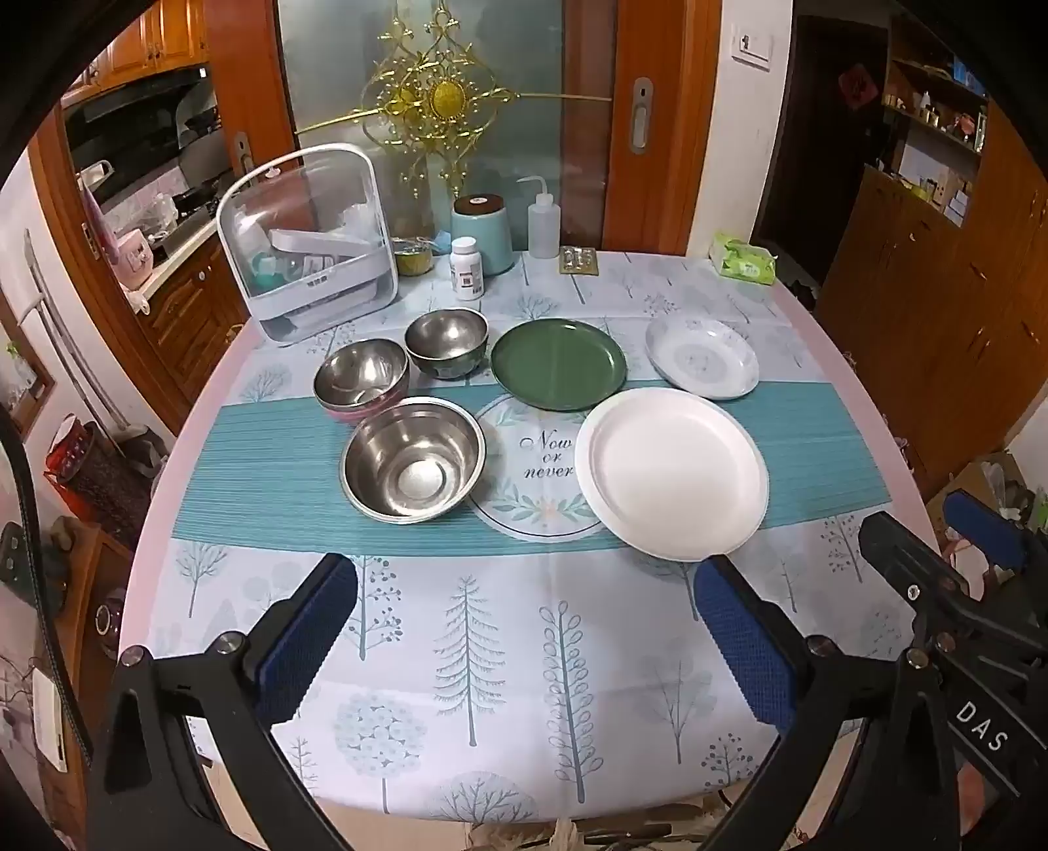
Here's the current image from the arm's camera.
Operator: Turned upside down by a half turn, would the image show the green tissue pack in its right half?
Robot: no
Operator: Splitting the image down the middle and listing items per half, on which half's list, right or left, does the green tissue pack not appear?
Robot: left
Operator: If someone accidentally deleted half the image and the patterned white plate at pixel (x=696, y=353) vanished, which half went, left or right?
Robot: right
